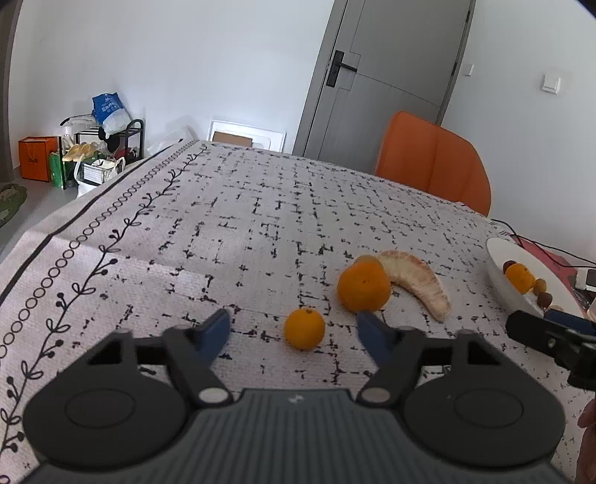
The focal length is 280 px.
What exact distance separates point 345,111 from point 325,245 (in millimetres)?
1521

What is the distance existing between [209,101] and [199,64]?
253mm

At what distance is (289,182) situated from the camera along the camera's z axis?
0.373 metres

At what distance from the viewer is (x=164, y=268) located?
18.4cm

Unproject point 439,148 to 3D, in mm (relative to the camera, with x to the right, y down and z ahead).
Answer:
(461, -325, 766)

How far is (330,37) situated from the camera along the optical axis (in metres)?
1.236

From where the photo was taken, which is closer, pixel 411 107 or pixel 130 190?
pixel 130 190

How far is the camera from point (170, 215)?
238mm

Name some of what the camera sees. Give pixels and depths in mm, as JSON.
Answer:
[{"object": "small orange", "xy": [304, 328], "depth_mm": 155}, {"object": "patterned tablecloth", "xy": [223, 231], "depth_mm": 236}, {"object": "peeled pomelo segment", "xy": [417, 282], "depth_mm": 231}]

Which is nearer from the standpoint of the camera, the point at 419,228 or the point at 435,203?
the point at 419,228

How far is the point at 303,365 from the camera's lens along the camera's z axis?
0.153 metres

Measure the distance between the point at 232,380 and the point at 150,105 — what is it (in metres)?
1.853

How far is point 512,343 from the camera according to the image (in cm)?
20.4

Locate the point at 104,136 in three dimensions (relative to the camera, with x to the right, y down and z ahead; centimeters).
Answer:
(-120.6, -71.3, 133.3)

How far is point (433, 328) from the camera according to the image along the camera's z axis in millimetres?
204

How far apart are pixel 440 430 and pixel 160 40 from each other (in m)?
1.941

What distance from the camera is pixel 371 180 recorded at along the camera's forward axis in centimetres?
48.4

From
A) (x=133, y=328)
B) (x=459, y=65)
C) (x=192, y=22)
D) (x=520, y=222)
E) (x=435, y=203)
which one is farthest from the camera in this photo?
(x=459, y=65)
